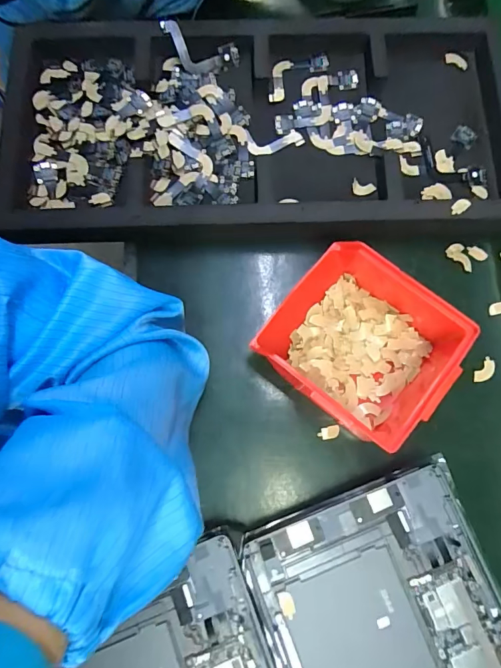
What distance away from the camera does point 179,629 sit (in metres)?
0.30

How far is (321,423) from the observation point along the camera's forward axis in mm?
357

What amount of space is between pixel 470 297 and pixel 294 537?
26.7cm

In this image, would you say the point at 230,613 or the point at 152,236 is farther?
the point at 152,236

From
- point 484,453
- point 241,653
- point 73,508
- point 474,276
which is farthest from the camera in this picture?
point 474,276

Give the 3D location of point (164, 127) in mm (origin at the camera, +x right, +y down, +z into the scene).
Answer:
(-84, -201, 400)

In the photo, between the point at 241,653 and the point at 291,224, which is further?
the point at 291,224

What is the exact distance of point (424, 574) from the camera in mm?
309

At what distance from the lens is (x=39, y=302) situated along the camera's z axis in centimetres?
24.2

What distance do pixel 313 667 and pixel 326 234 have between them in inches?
13.55

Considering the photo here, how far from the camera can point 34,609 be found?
0.430 ft

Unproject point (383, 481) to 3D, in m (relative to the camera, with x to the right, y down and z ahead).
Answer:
(0.105, 0.116, 0.322)

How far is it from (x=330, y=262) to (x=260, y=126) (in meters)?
0.17

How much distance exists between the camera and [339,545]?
0.31 m

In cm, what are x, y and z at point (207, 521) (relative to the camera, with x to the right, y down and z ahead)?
(-3.5, 15.3, 33.3)

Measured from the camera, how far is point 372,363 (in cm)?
36.1

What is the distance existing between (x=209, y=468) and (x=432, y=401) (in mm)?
187

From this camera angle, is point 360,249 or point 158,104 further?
point 158,104

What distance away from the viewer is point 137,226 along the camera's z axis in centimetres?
36.1

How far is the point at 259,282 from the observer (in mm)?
387

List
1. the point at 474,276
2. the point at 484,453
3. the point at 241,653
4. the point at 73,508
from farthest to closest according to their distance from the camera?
the point at 474,276, the point at 484,453, the point at 241,653, the point at 73,508

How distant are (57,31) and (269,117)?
23.0 cm

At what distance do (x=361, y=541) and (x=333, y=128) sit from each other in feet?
1.24
